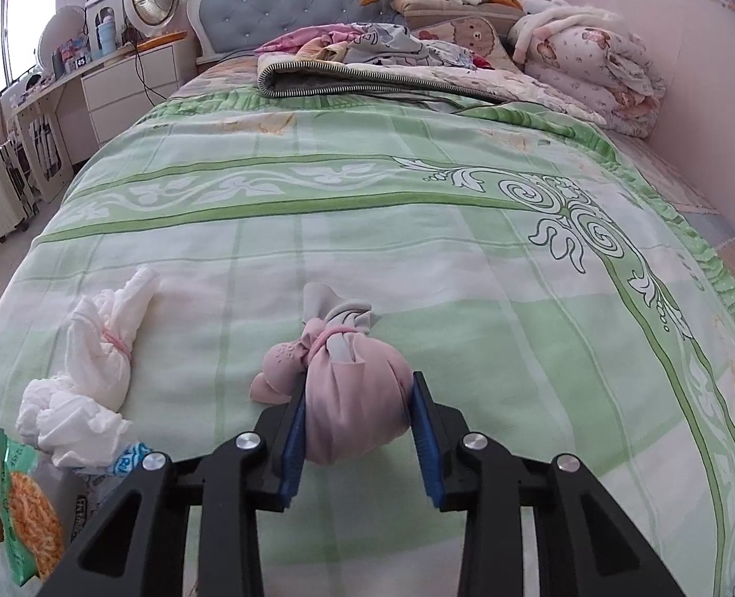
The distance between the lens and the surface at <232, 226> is 216 millimetres.
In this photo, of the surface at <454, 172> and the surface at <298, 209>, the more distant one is the surface at <454, 172>.
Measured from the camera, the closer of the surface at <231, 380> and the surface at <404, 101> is the surface at <231, 380>.
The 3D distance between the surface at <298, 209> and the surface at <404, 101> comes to 388 millimetres.
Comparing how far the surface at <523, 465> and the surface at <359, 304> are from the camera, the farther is the surface at <359, 304>.
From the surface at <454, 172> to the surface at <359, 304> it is 219 millimetres.
